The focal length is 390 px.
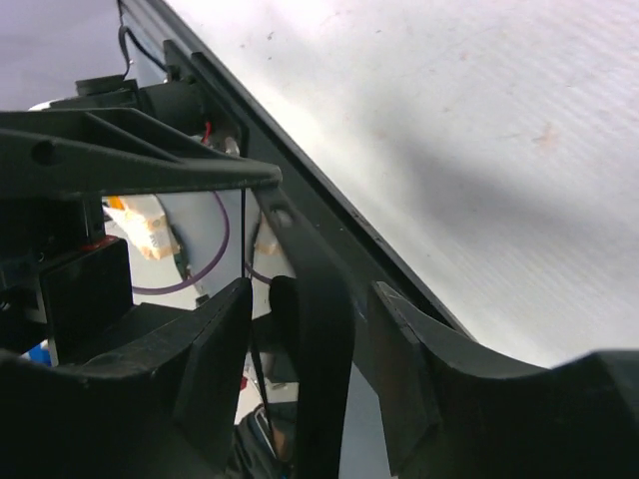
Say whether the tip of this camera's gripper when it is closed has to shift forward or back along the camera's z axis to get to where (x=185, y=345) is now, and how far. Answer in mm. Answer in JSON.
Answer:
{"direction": "back", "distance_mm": 68}

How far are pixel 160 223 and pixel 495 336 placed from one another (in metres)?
0.77

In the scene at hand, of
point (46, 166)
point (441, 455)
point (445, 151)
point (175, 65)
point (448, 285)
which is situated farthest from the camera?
point (175, 65)

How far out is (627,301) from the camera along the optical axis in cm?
16.6

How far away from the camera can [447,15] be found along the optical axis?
0.18 m

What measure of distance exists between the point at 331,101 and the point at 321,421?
232 mm

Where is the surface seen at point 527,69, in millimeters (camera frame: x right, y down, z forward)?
(89, -71, 164)

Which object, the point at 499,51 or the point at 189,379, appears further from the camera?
the point at 499,51

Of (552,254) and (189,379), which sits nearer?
(189,379)

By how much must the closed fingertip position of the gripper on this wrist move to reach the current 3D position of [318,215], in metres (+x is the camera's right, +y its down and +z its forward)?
(0.003, -0.039, 0.198)

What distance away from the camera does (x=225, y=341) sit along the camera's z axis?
10.3cm

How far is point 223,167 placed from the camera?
0.496ft

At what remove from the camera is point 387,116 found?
0.24 m

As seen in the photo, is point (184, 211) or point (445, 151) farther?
point (184, 211)

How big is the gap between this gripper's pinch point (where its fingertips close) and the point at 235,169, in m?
0.05

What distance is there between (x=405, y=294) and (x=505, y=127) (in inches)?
5.64

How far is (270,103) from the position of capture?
0.35 metres

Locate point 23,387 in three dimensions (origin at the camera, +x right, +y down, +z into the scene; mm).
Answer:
(-27, 14, 36)

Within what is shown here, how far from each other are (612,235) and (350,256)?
19.3 cm

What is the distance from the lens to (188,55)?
0.45 meters

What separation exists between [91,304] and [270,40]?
0.24m

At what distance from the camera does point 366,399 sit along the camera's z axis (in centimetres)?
39.2

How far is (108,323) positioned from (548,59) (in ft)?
0.75

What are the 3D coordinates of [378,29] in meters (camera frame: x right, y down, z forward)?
(0.035, -0.118, 0.221)

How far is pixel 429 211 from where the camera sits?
9.45 inches

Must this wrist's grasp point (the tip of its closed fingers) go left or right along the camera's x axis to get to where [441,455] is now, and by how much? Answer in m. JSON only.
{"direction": "right", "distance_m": 0.025}

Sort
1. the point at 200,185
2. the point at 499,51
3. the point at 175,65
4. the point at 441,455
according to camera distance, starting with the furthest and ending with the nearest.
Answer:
the point at 175,65 > the point at 499,51 > the point at 200,185 > the point at 441,455
